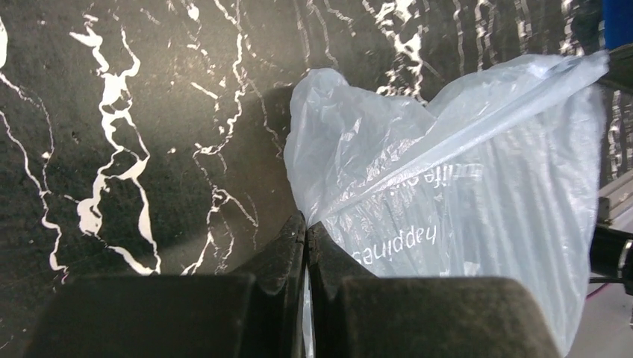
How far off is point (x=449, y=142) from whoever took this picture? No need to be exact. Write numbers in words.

one hundred eighty-one millimetres

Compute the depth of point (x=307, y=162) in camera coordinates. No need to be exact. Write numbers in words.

one hundred sixty-four millimetres

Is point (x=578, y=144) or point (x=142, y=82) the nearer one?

point (x=142, y=82)

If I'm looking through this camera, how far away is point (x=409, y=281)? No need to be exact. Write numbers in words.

thirty-three millimetres

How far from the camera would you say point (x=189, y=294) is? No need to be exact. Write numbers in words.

thirty-two millimetres

